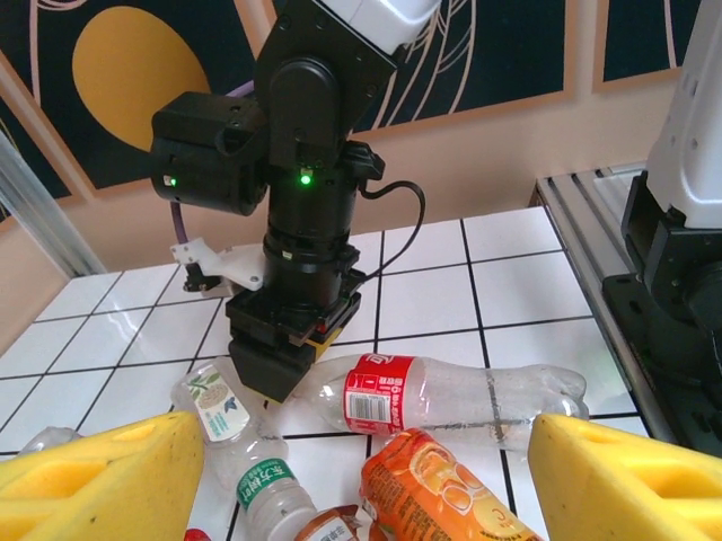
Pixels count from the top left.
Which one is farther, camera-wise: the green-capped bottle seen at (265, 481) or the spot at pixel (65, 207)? spot at pixel (65, 207)
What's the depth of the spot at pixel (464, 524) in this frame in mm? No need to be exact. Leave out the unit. 233
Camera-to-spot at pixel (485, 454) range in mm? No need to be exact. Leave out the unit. 322
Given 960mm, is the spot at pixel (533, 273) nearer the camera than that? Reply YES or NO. YES.
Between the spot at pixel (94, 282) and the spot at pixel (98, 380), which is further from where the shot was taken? spot at pixel (94, 282)
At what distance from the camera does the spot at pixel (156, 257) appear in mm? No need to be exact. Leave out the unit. 728
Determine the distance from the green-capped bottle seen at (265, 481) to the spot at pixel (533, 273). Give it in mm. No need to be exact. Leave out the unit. 320
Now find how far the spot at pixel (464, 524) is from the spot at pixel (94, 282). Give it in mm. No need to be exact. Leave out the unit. 636
